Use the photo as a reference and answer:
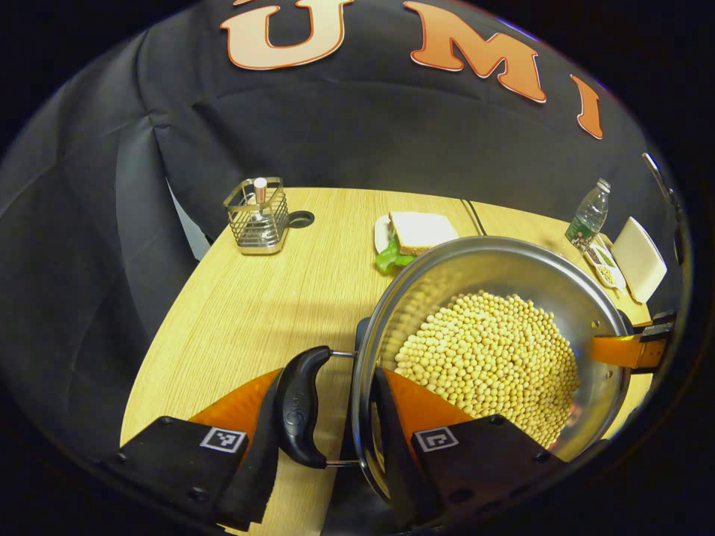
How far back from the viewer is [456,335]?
19.1 centimetres

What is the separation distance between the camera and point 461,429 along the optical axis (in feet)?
0.20

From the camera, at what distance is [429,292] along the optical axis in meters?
0.19

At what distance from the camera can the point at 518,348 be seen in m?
0.18

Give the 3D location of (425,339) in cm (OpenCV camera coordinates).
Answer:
(6.0, 6.9, 18.9)

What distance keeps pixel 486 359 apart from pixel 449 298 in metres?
0.07

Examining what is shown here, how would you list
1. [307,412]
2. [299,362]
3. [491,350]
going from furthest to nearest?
1. [491,350]
2. [299,362]
3. [307,412]

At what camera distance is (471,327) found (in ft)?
0.65

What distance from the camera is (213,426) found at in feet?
0.19

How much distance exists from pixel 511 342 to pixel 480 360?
0.161 ft

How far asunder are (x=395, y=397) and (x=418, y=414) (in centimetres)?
2.0

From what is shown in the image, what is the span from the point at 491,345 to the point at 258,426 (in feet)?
0.66

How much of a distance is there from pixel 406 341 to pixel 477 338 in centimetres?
6.8

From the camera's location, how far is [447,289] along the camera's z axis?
0.20m

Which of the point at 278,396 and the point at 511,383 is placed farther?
the point at 511,383

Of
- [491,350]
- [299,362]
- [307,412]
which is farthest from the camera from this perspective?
[491,350]

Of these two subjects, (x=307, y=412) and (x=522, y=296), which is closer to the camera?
(x=307, y=412)

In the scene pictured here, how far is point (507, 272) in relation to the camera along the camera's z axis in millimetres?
207

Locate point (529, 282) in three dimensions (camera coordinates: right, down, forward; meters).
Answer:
(0.189, 0.017, 0.207)

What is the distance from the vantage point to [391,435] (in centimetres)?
6.9

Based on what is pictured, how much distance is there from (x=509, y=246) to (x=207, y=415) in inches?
10.20

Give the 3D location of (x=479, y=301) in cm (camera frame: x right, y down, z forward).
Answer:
(12.4, 3.7, 21.4)

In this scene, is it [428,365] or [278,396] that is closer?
[278,396]
